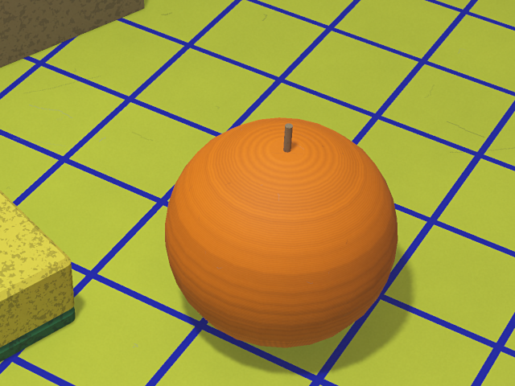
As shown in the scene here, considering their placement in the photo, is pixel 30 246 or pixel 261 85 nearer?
pixel 30 246

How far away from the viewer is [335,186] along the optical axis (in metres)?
0.421

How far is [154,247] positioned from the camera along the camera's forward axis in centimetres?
49.6

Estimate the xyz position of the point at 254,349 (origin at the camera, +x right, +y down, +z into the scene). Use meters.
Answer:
(-0.001, 0.055, 0.460)

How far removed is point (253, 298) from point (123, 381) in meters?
0.061

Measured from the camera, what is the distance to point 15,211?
1.517 feet

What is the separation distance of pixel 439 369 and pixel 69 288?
0.131 m

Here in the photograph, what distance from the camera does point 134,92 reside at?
567mm

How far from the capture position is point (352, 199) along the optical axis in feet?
1.384

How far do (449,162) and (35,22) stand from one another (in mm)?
190

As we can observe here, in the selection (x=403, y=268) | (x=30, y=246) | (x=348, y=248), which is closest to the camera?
(x=348, y=248)

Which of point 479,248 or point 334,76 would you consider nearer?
point 479,248

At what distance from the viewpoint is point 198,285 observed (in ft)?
1.407

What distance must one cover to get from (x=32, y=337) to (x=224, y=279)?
3.11 inches

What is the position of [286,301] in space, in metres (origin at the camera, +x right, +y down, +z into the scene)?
(0.009, 0.034, 0.418)

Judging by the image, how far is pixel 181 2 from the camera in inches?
24.40

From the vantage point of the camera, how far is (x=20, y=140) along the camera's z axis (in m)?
0.540

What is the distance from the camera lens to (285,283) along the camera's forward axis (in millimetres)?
415

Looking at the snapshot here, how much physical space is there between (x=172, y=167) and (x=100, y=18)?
10.4 cm

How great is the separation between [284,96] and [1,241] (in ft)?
0.543

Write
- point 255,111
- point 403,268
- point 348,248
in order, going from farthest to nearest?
point 255,111 → point 403,268 → point 348,248

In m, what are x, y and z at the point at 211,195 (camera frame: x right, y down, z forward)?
(-0.015, 0.001, 0.423)
